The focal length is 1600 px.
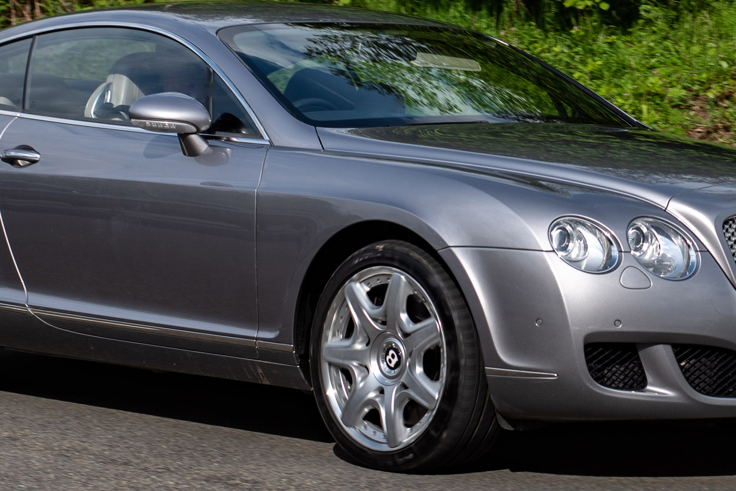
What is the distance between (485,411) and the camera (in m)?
5.22

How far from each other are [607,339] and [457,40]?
7.38 feet

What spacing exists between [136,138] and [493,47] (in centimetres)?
171

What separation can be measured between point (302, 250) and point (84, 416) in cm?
147

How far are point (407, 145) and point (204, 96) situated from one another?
0.97 metres

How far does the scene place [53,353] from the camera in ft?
21.2

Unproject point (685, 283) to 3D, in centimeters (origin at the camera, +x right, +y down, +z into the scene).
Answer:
(99, 12, 498)

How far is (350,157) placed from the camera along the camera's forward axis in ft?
18.3

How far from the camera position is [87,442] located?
601 cm

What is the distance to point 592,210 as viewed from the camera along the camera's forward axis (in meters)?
5.03

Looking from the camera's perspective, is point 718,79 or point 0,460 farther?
point 718,79

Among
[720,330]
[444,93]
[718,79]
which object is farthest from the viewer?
[718,79]

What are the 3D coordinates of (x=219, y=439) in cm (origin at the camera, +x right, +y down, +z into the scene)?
(-55, 72, 608)

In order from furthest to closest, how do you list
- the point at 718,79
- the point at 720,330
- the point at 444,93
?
the point at 718,79 → the point at 444,93 → the point at 720,330

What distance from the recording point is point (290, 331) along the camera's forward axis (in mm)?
5623

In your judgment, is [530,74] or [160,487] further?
[530,74]

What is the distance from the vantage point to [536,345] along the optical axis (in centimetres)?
502

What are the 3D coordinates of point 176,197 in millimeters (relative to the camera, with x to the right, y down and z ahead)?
(-701, -177, 5929)

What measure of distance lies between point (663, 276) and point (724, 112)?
7015mm

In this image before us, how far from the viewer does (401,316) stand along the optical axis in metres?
5.34

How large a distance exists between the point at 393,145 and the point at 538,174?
61cm

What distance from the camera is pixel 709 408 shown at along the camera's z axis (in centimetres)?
505

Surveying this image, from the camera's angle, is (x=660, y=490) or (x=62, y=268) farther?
(x=62, y=268)
